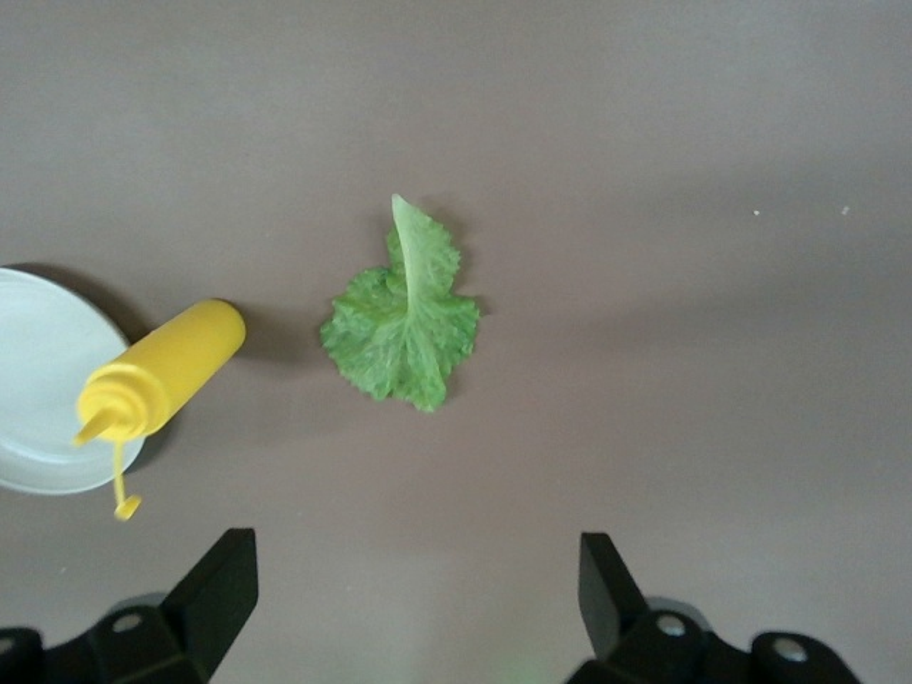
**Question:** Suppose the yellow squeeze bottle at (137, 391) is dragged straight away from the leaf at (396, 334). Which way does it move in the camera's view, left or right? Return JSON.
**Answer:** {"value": "left"}

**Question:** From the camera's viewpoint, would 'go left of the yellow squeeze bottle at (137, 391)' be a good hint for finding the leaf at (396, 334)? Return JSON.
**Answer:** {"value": "no"}

